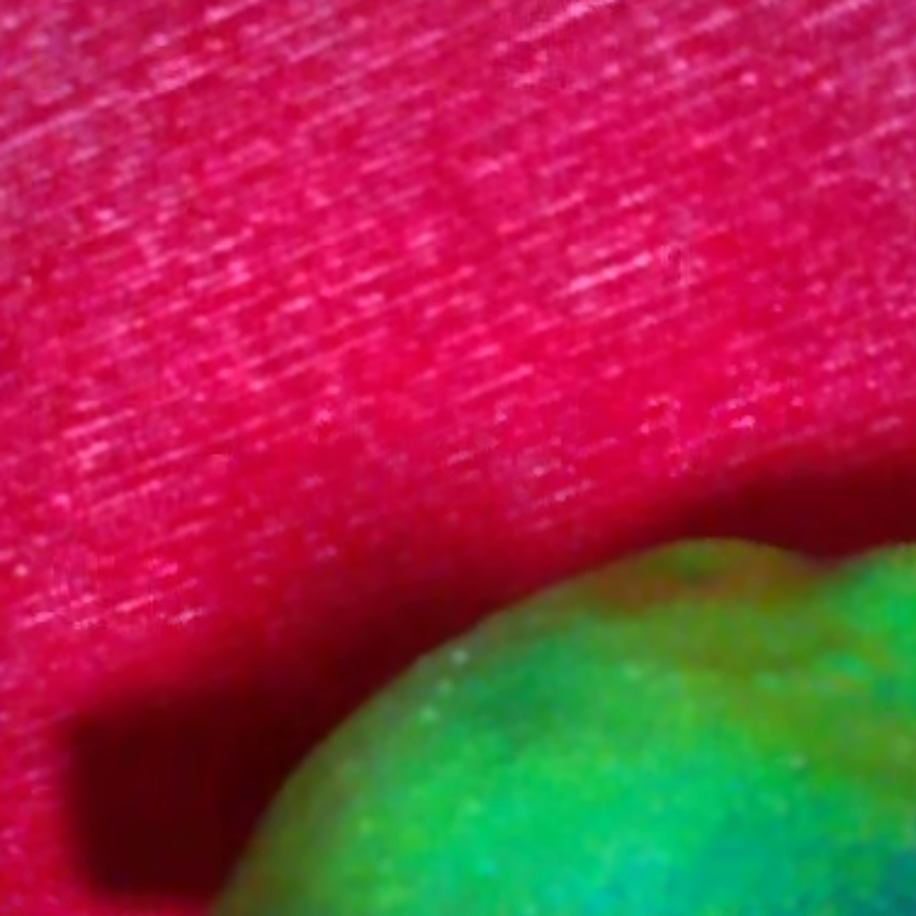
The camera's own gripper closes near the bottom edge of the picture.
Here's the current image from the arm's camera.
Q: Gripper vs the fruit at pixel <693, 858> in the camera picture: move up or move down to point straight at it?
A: Move the hand up.
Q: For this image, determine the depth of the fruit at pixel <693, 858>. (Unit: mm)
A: The depth is 75 mm.
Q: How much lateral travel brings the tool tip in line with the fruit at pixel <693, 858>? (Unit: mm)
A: 5 mm to the right, roughly.
